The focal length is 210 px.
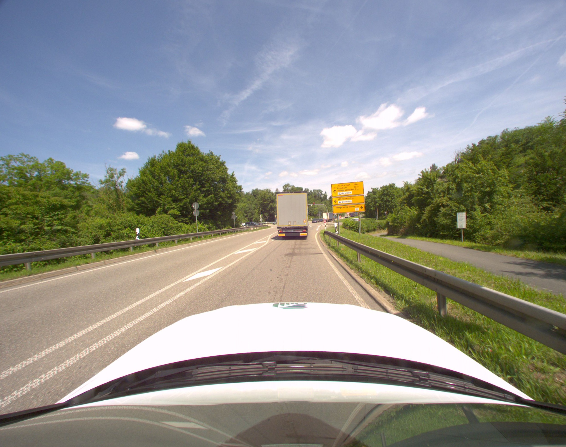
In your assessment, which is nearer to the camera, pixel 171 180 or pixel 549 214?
pixel 549 214

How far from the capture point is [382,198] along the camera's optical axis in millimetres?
77443

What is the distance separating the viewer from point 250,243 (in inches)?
589

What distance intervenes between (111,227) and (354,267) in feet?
41.1

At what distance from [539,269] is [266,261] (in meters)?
7.93

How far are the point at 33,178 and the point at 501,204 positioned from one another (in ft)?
135

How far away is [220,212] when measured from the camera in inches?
1122

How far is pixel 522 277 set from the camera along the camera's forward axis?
194 inches

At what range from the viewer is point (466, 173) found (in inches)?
563

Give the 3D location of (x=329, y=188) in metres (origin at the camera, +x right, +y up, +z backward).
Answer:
(4.10, 3.22, -20.53)

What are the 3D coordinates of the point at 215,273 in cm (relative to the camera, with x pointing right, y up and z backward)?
(-215, -152, -639)

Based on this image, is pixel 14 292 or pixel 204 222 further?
pixel 204 222

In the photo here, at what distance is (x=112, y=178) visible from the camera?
3527 centimetres

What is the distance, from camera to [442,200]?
17055 mm

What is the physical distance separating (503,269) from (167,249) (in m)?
14.2

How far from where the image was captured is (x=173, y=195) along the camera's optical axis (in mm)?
20178

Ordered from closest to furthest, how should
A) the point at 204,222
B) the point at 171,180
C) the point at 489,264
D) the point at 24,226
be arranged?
the point at 489,264
the point at 24,226
the point at 171,180
the point at 204,222

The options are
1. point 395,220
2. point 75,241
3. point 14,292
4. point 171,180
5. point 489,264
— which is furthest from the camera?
point 395,220

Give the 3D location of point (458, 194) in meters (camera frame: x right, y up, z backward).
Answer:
(12.76, 2.05, -15.76)

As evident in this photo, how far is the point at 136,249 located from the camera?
449 inches

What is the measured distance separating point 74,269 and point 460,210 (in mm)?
20368

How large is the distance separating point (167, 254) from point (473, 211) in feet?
58.1
